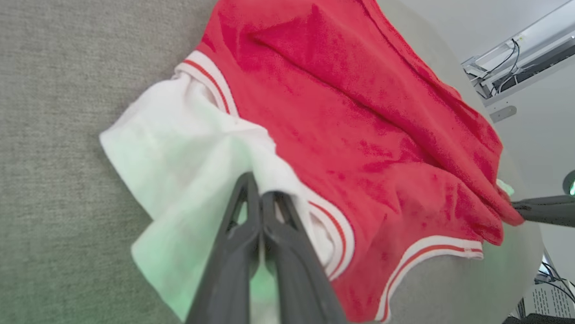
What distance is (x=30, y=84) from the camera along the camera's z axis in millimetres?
112

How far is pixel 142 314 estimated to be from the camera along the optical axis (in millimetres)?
121

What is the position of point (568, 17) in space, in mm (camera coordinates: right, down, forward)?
(1138, -583, 1276)

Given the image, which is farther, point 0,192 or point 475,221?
point 475,221

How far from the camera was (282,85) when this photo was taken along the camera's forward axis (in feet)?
0.65

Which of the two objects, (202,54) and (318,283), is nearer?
(318,283)

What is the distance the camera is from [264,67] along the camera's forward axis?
0.19 meters

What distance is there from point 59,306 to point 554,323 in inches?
34.46

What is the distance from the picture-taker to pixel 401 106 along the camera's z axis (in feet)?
0.81

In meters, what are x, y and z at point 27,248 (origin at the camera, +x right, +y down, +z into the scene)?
(-0.088, 0.030, 0.102)

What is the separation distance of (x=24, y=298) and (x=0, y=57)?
0.291ft

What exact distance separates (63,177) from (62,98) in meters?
0.03

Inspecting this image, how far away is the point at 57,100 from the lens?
0.12m

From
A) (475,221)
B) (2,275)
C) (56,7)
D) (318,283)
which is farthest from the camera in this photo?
(475,221)

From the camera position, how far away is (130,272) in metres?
0.12

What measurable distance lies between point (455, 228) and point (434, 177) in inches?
2.09

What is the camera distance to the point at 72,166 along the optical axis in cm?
11.5

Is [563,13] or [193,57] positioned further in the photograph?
[563,13]

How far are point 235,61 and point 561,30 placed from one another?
5.695ft

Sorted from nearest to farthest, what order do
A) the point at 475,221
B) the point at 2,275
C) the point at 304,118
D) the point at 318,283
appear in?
the point at 318,283 < the point at 2,275 < the point at 304,118 < the point at 475,221

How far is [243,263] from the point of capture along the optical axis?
70 mm

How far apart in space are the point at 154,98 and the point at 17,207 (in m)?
0.06

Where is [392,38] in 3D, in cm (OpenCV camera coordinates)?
(10.3, -12.2, 31.2)
